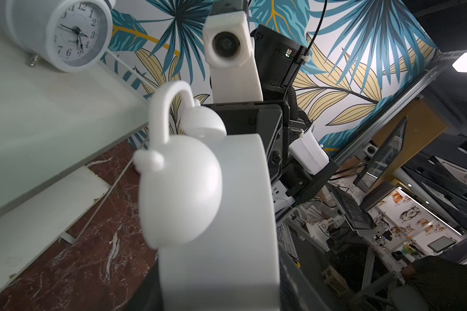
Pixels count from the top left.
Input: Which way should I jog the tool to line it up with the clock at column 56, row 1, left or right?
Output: Left!
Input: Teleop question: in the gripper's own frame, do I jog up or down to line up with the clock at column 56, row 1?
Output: Up
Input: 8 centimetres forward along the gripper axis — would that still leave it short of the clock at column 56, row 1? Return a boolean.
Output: true
